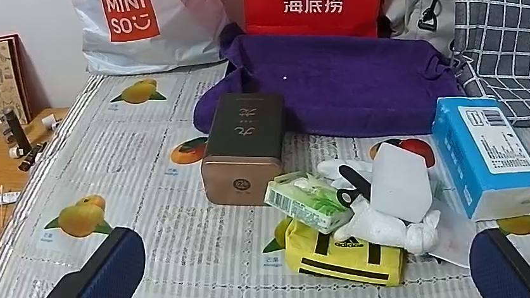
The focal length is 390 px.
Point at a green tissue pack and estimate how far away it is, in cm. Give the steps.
Location: (306, 200)
Edge pixels: (270, 181), (350, 219)
Span in pixels = √((350 − 270)² + (219 − 181)²) = 89 px
True span ≈ 8.2 cm
Distance = focal length × true span / span in pixels = 390 × 8.2 / 89 = 35.9 cm
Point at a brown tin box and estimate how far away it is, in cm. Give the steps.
Location: (246, 149)
Edge pixels: (206, 145), (281, 153)
Span in pixels = √((281 − 206)² + (153 − 145)²) = 75 px
True span ≈ 7.8 cm
Distance = focal length × true span / span in pixels = 390 × 7.8 / 75 = 40.6 cm
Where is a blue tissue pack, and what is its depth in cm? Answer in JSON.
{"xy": [489, 165], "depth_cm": 38.2}
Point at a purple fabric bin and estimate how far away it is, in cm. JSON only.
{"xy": [334, 86], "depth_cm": 58.6}
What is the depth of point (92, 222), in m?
0.371
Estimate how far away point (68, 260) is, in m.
0.326
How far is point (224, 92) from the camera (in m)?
0.507
